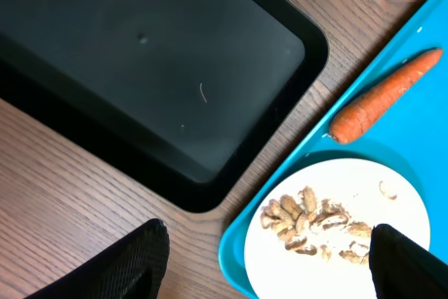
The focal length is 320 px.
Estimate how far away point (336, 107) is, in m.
0.288
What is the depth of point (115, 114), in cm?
28.0
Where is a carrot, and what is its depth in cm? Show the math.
Pixel: (359, 114)
Edges: (334, 138), (425, 51)
Span in the image = sqrt((425 - 334)^2 + (138 - 51)^2) = 126 px
Physical span ≈ 11.9 cm
Depth = focal length * physical span / span in the image = 320 * 11.9 / 126 = 30.2 cm
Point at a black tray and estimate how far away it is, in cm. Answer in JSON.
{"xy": [140, 44], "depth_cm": 27.1}
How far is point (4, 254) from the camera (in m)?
0.298
